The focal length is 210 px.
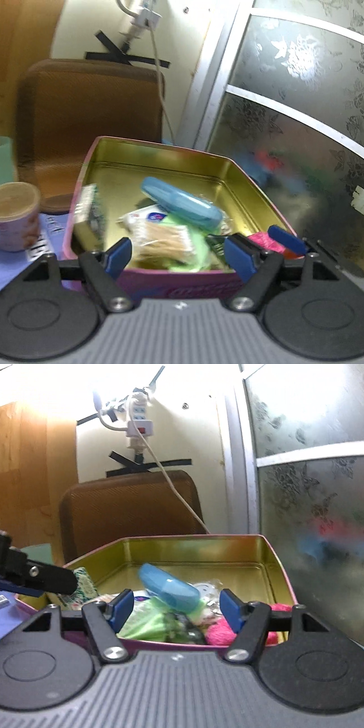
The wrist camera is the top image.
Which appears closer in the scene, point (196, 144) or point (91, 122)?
point (91, 122)

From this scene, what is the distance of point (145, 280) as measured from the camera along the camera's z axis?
162 millimetres

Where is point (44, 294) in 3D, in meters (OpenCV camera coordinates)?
(-0.049, 0.039, 0.053)

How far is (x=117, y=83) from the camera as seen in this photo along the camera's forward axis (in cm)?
40.3

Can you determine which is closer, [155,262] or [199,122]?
[155,262]

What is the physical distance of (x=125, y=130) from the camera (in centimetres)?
47.3

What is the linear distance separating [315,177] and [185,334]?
506 mm

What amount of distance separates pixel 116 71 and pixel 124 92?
0.176 feet

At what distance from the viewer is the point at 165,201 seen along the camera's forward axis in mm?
311

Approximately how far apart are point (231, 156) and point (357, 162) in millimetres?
352

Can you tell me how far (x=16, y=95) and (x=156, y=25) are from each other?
0.32 meters

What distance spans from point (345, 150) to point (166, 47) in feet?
1.66

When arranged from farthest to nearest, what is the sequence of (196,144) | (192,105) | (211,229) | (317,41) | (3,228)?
(196,144) → (192,105) → (317,41) → (211,229) → (3,228)

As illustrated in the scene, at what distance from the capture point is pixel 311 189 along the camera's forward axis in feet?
1.45

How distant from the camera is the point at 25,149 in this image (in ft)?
1.07

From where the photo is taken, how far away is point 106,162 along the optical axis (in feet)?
1.36

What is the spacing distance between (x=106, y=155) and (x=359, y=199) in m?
0.58

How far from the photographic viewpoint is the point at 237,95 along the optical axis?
54.2 centimetres

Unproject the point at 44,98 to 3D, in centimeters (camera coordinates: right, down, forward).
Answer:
(-26.0, -16.2, 31.0)

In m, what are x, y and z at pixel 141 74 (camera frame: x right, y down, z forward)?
(-0.093, -0.253, 0.435)

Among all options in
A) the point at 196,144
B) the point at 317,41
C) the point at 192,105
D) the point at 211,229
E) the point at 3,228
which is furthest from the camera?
the point at 196,144

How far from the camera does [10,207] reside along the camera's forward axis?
0.18 meters

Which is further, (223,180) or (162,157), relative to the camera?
(223,180)
